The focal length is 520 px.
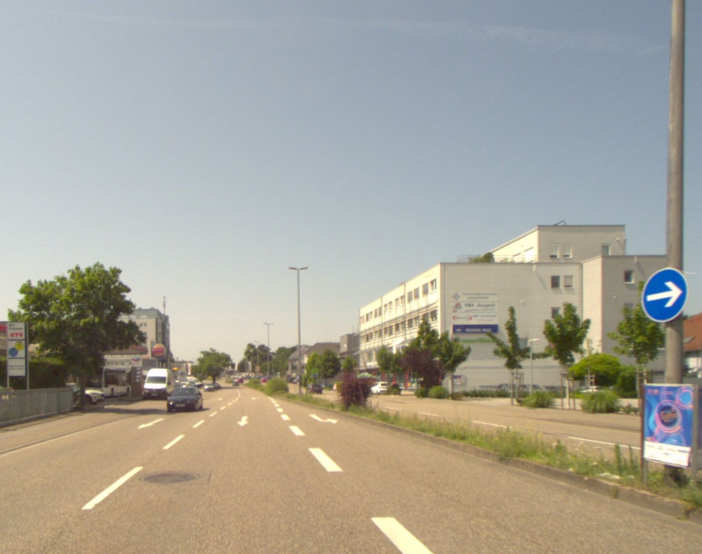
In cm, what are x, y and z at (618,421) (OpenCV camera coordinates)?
(1005, 576, 2187)

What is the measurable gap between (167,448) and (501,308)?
52.8 meters

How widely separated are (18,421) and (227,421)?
815 cm

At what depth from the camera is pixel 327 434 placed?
15012mm

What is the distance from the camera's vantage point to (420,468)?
9.32 m

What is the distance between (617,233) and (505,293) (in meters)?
13.9

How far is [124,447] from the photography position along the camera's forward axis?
40.3 feet

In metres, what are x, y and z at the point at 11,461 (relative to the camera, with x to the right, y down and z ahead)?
(-7.48, 3.94, 9.66)

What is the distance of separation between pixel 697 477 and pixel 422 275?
5997 cm

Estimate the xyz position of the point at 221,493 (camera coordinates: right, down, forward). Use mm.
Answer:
(-1897, 3154, 6996)

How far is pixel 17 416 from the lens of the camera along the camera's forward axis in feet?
53.5

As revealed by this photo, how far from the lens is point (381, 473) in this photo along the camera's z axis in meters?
8.70

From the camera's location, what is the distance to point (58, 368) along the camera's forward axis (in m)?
22.8

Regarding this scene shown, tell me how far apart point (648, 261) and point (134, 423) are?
188ft

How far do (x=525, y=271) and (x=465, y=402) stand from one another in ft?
91.1

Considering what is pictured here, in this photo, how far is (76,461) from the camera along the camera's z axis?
9.74 meters

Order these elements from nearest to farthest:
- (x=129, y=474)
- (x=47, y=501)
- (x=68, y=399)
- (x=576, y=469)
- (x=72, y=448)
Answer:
(x=47, y=501) < (x=576, y=469) < (x=129, y=474) < (x=72, y=448) < (x=68, y=399)

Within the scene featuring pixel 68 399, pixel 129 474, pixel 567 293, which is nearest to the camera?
pixel 129 474

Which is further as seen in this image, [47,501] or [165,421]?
[165,421]

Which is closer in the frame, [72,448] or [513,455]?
[513,455]

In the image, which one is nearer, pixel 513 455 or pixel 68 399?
pixel 513 455

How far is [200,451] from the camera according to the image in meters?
11.4

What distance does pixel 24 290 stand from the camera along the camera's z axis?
2459cm
